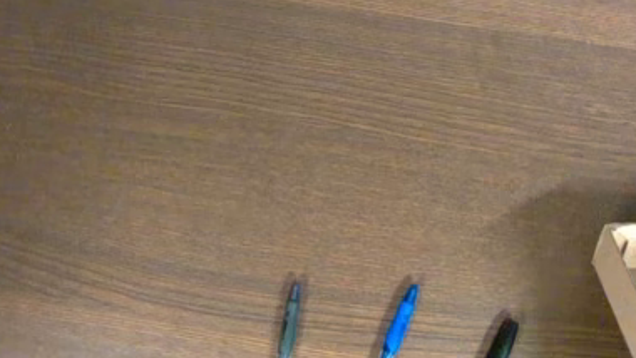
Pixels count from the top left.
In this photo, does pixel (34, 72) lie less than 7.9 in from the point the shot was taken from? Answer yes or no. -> No.
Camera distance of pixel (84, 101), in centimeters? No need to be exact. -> Approx. 47 cm.
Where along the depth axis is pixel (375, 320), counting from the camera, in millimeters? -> Approx. 420 mm.
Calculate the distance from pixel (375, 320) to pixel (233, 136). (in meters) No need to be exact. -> Approx. 0.19 m.
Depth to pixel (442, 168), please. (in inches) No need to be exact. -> Approx. 17 in.
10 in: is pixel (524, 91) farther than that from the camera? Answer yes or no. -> Yes.
